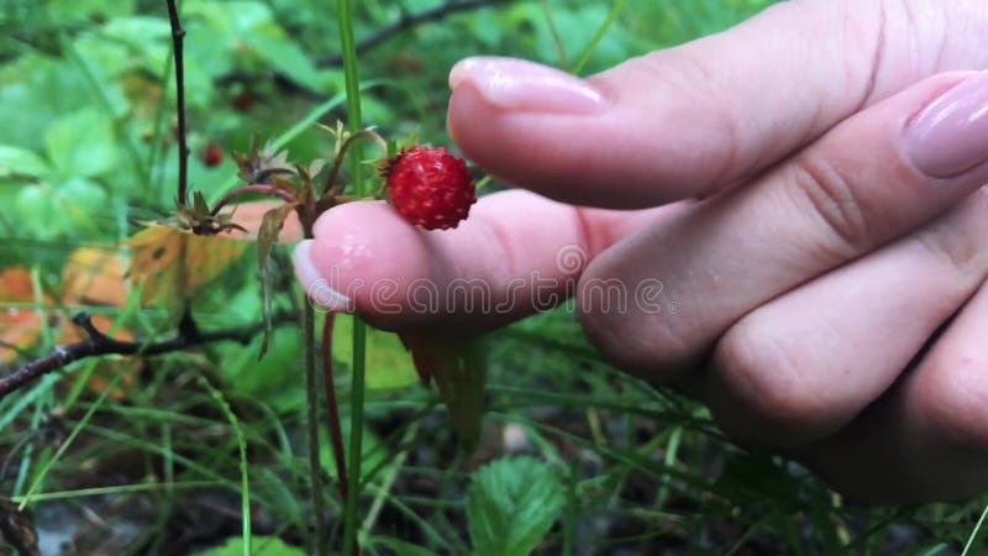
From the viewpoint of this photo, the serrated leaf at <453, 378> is 0.180m away.
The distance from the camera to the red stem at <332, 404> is 0.179m.
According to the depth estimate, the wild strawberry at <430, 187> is 0.156m from the camera.
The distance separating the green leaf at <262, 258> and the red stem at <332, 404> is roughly 0.029m.
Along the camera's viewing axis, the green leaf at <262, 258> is 0.157m out.
